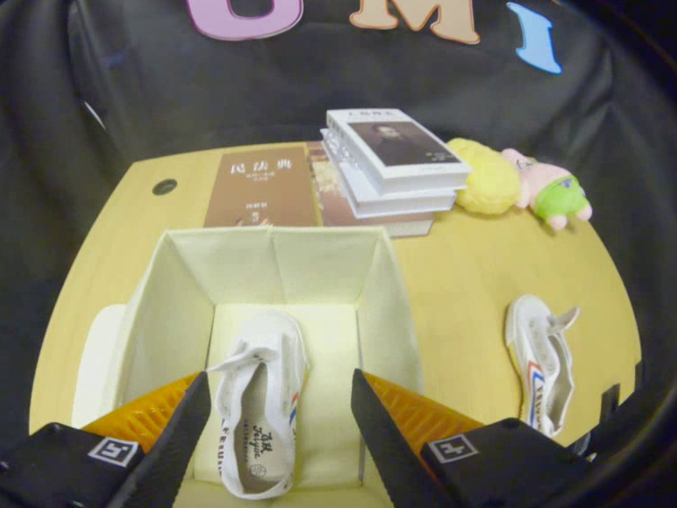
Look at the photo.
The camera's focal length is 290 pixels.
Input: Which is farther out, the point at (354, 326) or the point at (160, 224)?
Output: I'd go with the point at (160, 224).
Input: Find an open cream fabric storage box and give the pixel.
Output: (173, 292)
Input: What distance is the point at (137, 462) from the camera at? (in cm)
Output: Depth: 4.9 centimeters.
